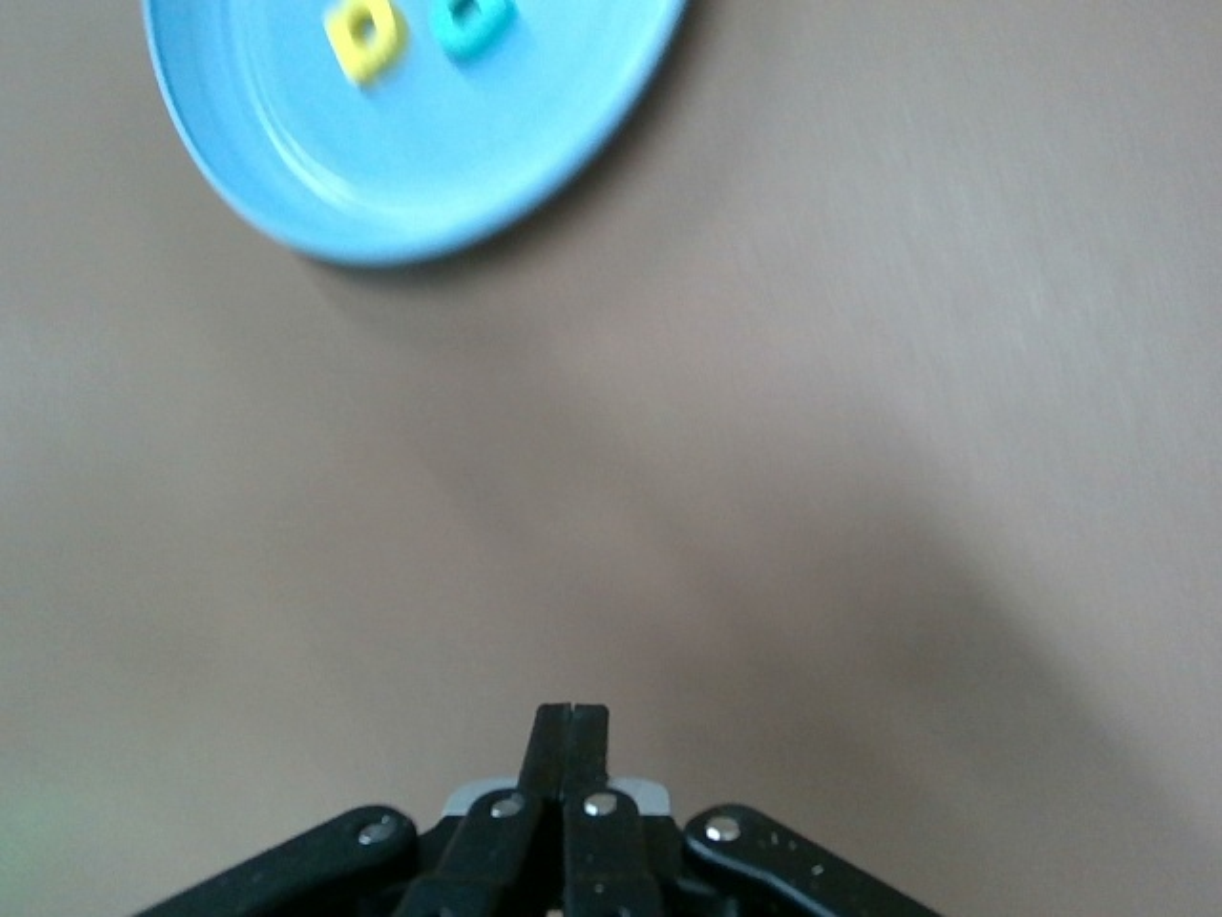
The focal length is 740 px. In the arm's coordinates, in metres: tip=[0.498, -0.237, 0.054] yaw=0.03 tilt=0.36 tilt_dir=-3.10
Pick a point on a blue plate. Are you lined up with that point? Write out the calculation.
Blue plate: pixel (409, 163)
Where the gripper would land: (658, 652)
Offset right in the picture ≈ -0.079 m
Offset up in the picture ≈ 0.153 m
Picture right, in the arm's axes = (cos(yaw), sin(yaw)) = (cos(0.03), sin(0.03)) = (1.000, 0.030)
Picture up, in the arm's axes = (-sin(yaw), cos(yaw)) = (-0.030, 1.000)
Move = offset right * picture right + offset up * picture up = -0.079 * (1.000, 0.030) + 0.153 * (-0.030, 1.000) = (-0.084, 0.151) m
New position = tip + move = (0.498, -0.237) + (-0.084, 0.151) = (0.414, -0.086) m
Length of the move = sqrt((-0.084)^2 + 0.151^2) = 0.173 m
Lined up (within 0.02 m)? 0.173 >= 0.02, so no
